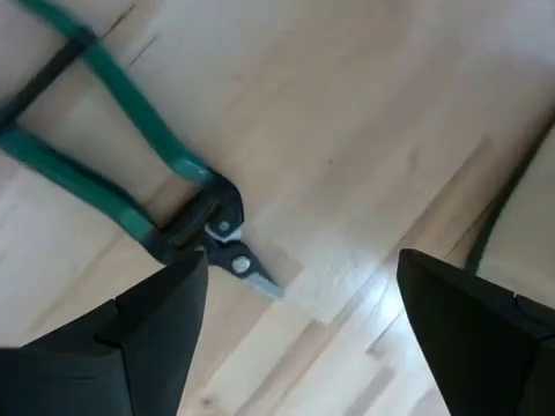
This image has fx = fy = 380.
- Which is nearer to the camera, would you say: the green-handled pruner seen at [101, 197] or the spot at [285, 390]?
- The green-handled pruner seen at [101, 197].
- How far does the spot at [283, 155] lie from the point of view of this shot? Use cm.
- 18.2 cm.
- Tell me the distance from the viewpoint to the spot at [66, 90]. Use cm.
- 13.8 cm.
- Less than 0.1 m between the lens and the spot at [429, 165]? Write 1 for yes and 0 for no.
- 0
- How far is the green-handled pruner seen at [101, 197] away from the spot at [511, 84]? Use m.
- 0.239 m.
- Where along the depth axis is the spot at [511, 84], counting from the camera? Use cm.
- 22.8 cm.
